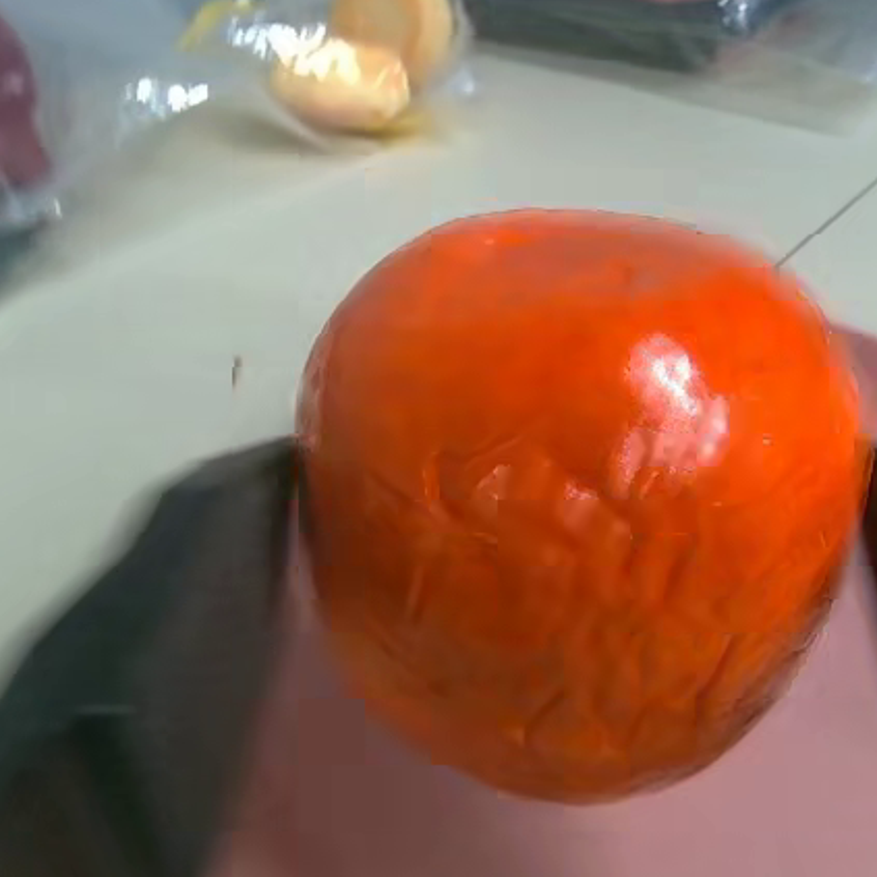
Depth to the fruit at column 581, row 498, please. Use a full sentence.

The range from the camera to the fruit at column 581, row 498 is 7.4 cm.

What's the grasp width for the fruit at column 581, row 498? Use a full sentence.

A gripper closing on the fruit at column 581, row 498 needs an opening of about 6.0 cm.

